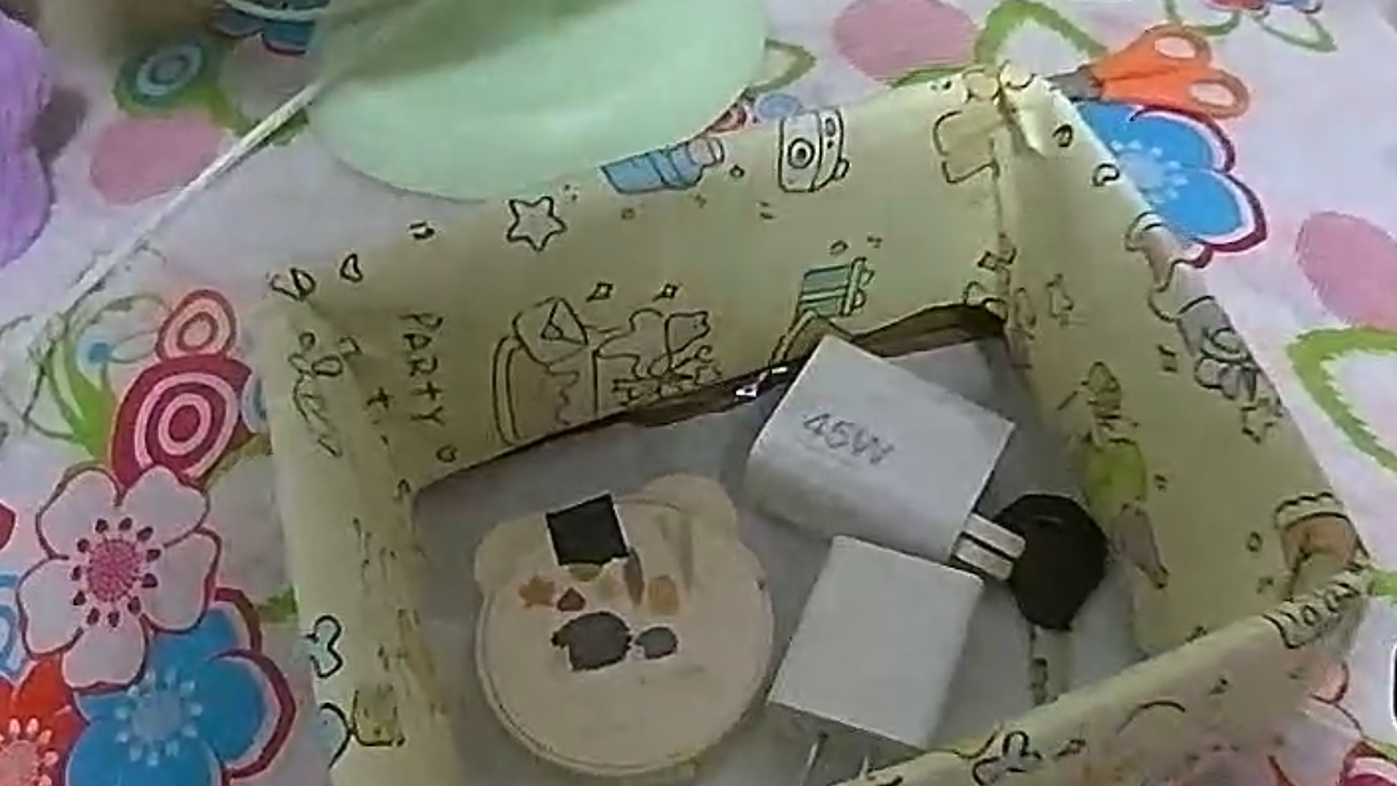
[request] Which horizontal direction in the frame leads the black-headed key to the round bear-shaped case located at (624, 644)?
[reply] left
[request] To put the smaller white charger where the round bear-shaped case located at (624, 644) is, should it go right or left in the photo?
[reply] left
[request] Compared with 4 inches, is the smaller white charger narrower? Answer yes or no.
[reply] yes
